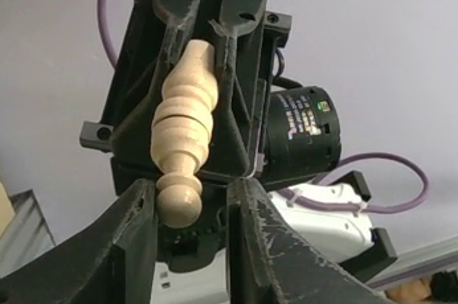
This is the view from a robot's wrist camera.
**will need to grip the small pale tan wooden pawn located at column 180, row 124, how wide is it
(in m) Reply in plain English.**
A grasp on the small pale tan wooden pawn located at column 180, row 124 requires a jaw opening of about 0.016 m.

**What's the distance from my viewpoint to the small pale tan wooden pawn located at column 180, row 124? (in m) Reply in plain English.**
Looking through the camera, the small pale tan wooden pawn located at column 180, row 124 is about 0.151 m away.

